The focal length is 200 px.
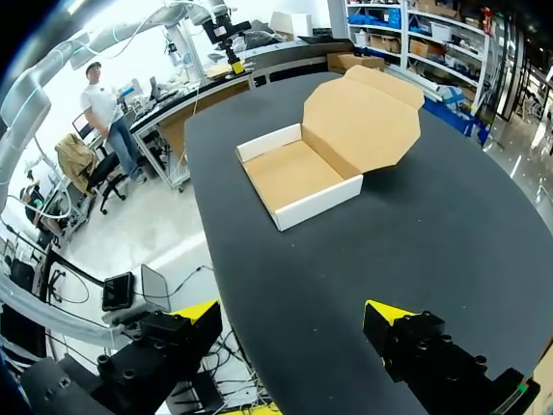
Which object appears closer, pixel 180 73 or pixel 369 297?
pixel 369 297

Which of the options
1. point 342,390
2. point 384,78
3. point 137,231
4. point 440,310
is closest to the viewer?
point 342,390

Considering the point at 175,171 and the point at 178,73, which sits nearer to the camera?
the point at 175,171

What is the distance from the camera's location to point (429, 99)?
1.58 m

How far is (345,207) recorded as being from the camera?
30.1 centimetres

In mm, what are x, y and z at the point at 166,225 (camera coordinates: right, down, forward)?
(-883, 124, 1454)

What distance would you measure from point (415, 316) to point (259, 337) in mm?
197

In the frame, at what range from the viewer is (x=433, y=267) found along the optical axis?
8.20 inches

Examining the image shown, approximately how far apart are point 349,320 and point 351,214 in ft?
0.51

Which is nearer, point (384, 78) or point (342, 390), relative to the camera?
point (342, 390)

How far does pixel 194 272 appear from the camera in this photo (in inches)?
41.13

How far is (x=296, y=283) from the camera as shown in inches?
9.58

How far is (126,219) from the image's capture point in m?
1.69

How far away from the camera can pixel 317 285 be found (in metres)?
0.24

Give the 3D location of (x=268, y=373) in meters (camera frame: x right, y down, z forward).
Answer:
(-0.013, 0.189, 0.177)

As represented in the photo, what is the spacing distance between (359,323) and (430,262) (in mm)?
135

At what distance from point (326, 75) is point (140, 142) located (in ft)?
4.25

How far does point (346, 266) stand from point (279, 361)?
5.77 inches

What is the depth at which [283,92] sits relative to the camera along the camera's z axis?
2.193 ft

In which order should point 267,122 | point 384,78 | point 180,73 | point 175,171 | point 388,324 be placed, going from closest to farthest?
point 388,324, point 384,78, point 267,122, point 175,171, point 180,73

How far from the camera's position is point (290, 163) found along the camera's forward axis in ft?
1.26

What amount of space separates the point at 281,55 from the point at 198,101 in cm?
104.9

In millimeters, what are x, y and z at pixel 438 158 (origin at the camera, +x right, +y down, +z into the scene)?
(351, -118, 333)
